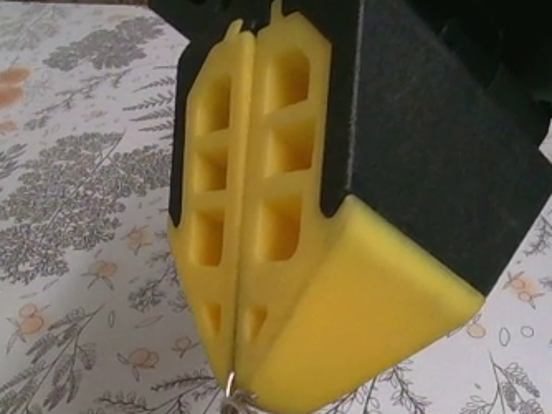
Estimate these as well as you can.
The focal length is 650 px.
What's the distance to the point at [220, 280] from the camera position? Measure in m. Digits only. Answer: 0.109
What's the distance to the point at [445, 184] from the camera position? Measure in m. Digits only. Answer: 0.099
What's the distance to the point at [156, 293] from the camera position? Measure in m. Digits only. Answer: 0.319
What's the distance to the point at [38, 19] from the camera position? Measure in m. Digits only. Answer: 0.657
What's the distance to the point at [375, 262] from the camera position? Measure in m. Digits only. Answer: 0.091
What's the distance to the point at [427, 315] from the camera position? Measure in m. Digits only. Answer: 0.100
